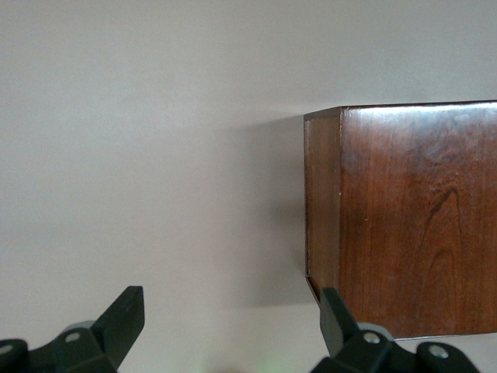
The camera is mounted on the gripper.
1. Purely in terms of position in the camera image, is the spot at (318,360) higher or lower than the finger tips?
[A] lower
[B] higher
[A]
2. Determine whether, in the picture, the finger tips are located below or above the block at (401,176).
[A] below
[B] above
[A]
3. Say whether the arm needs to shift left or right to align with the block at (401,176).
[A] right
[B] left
[A]
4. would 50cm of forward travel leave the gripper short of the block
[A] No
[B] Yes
[A]
